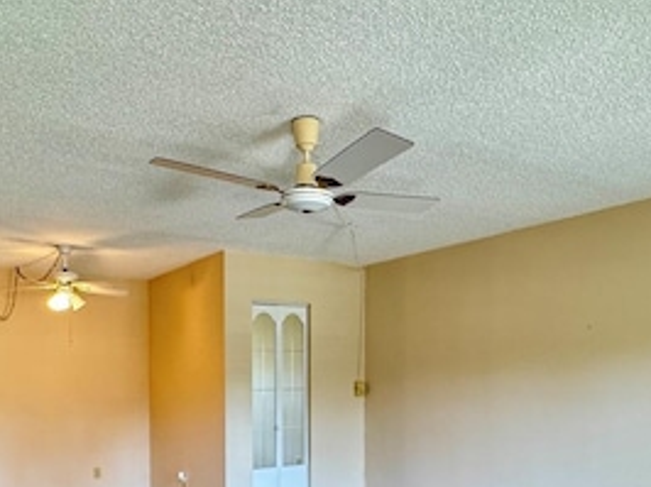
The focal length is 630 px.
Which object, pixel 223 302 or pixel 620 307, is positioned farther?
pixel 223 302

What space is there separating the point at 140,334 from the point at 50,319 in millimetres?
1008

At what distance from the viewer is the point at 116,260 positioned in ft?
19.8

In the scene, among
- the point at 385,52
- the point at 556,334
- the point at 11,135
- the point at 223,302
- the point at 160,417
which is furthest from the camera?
the point at 160,417

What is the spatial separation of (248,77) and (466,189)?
1845 millimetres

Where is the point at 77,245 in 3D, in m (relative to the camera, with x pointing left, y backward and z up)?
(2.08, -5.31, -0.07)

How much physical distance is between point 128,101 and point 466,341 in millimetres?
3507

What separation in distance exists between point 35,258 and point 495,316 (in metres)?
4.18

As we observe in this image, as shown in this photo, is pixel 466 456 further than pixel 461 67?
Yes

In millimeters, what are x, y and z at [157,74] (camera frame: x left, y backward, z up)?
(614, -2455, 577)

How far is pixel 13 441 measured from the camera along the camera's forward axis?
20.3 ft

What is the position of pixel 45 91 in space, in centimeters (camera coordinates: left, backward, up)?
(109, -258, 55)

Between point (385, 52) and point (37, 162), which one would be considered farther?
point (37, 162)

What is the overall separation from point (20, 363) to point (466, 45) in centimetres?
584

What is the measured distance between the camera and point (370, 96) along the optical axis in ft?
8.68

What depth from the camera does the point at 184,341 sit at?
6.26m

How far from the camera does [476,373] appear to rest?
16.7ft

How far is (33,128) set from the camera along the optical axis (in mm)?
2910

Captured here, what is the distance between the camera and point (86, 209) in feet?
13.8

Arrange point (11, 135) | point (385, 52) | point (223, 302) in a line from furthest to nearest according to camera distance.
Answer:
1. point (223, 302)
2. point (11, 135)
3. point (385, 52)

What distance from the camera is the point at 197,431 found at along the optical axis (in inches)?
231

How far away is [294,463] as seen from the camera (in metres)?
5.71

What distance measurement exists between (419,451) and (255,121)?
374 centimetres
